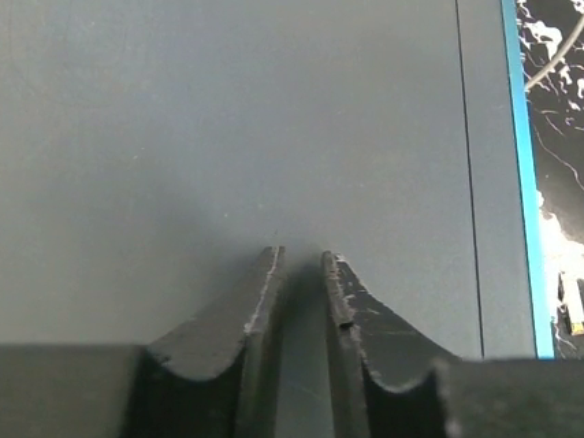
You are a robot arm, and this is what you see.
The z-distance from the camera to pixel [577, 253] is 489 millimeters.
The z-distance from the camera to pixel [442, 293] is 152 millimeters.
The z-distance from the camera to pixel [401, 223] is 157 millimeters.
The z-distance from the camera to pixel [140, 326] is 151 millimeters.
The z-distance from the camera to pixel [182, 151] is 165 millimeters.
